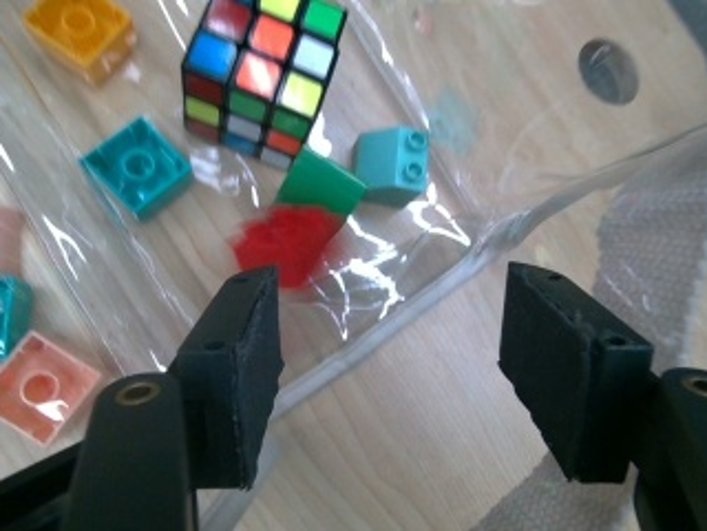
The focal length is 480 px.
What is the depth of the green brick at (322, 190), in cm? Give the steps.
Actual size ~ 3.4 cm
Opposite edges: (287, 173), (354, 206)
Apparent size = sqrt((354 - 287)**2 + (206 - 173)**2) = 75 px
Distance from the camera = focal length * actual size / apparent size = 480 * 3.4 / 75 = 21.8 cm
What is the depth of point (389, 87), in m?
0.268
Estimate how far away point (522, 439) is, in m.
0.254
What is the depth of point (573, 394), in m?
0.073
